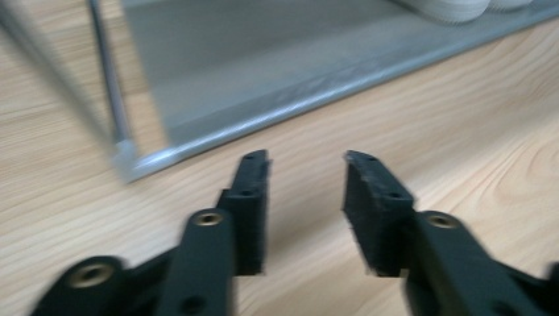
**Question:** What's the straight distance from point (402, 171) over to point (352, 48)?
1: 60 mm
2: 129 mm
**Answer:** 2

**Question:** How far does the camera sit from point (361, 90)?
1: 222 mm
2: 386 mm
3: 672 mm
**Answer:** 1

**Question:** Find the depth of point (11, 107).
1: 324 mm
2: 218 mm
**Answer:** 2

**Question:** hey which is further back, point (307, 124) or point (124, 24)
1: point (307, 124)
2: point (124, 24)
**Answer:** 2

**Question:** How far off is point (352, 48) from whoever took this picture?
1: 517 mm
2: 253 mm
3: 1056 mm
4: 2158 mm
**Answer:** 2

**Question:** Say the depth of point (408, 116).
1: 141 mm
2: 209 mm
**Answer:** 2

**Question:** Quick one: depth of point (402, 171)?
1: 182 mm
2: 89 mm
3: 375 mm
4: 771 mm
**Answer:** 1

